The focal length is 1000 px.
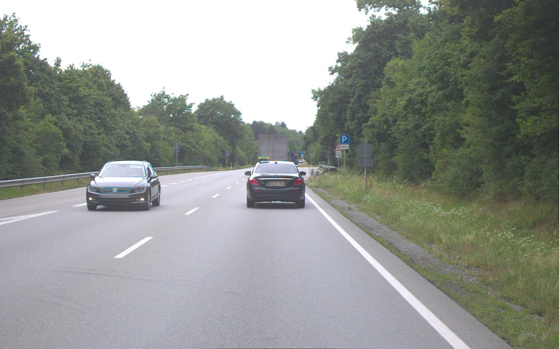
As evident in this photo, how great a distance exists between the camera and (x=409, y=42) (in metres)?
77.2

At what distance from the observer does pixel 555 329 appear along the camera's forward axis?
28.7 ft

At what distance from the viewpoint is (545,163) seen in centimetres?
2696

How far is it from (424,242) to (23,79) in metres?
38.1

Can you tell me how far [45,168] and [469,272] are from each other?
46.3m

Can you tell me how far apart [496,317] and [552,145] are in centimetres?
1845

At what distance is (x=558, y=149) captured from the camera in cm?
2874

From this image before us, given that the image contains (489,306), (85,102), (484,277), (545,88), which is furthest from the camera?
(85,102)

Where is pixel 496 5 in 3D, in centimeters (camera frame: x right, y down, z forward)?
(515, -388, 2346)

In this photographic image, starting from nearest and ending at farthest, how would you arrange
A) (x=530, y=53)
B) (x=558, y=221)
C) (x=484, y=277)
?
(x=484, y=277)
(x=558, y=221)
(x=530, y=53)

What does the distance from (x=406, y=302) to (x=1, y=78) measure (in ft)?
118

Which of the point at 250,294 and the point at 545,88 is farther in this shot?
the point at 545,88

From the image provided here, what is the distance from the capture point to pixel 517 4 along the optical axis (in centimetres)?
2298

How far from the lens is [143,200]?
3008 cm

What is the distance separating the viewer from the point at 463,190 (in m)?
38.9

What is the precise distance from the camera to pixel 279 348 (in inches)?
316

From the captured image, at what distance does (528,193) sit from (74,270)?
19230 mm

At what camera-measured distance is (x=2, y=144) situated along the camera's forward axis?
5237 cm

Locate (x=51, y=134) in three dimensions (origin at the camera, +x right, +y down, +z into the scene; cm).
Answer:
(-1460, -235, 6448)

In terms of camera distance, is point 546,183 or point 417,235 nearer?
point 417,235

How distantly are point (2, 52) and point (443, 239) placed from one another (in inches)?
1528

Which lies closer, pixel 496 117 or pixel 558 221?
pixel 558 221

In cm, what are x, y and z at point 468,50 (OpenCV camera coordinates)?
(797, -502, 4174)
